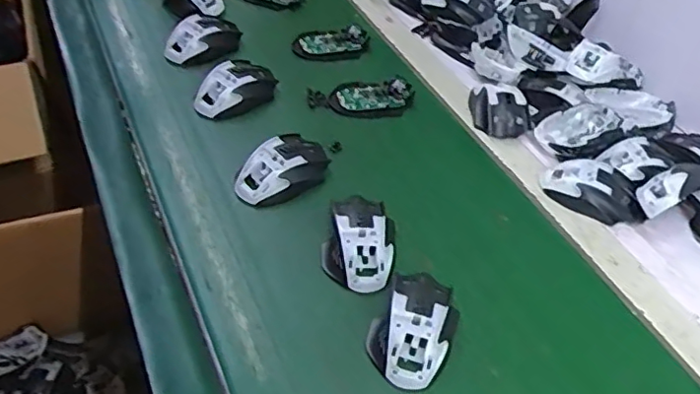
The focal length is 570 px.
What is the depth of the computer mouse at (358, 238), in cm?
60.0
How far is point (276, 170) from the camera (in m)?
0.641
